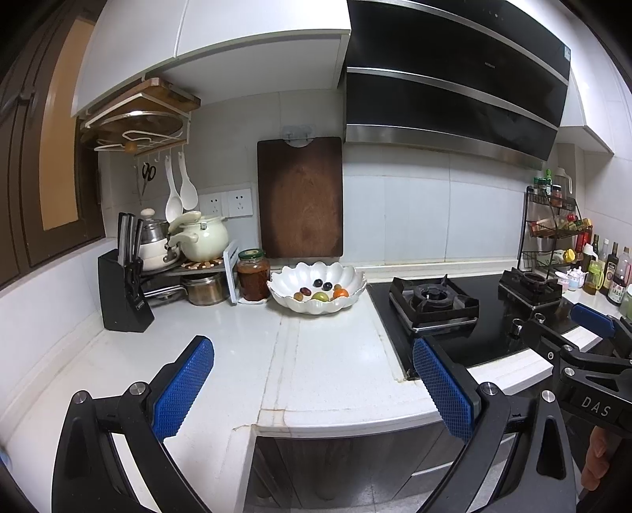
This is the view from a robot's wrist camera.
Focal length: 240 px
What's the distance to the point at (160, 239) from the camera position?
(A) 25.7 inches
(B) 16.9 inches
A
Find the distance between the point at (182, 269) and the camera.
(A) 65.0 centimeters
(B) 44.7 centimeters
A
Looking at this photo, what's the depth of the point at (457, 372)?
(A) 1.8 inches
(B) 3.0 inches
B
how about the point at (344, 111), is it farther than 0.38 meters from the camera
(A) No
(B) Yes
B
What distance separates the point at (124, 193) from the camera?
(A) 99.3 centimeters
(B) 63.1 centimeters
B
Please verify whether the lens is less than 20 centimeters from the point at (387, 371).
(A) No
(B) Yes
A
